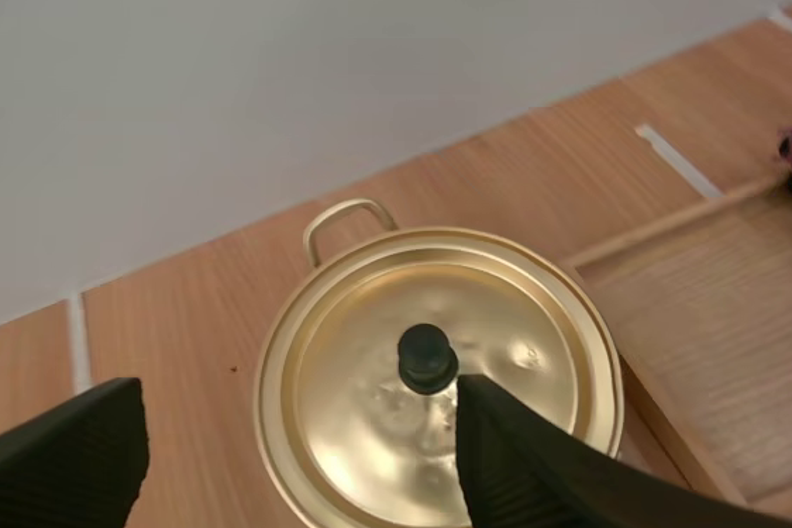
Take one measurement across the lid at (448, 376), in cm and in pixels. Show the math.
True span: about 16.9 cm
Endpoints: (295, 513), (564, 273)
Apparent span = sqrt((564 - 295)^2 + (513 - 273)^2) = 361 px
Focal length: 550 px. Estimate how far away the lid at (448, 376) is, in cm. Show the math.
Distance = focal length * true span / apparent span = 550 * 16.9 / 361 = 25.7 cm
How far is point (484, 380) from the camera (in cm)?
11.2
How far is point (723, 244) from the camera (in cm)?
33.6
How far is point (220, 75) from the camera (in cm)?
32.6
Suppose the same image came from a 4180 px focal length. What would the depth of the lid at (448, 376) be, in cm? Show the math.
Distance = focal length * true span / apparent span = 4180 * 16.9 / 361 = 195.7 cm
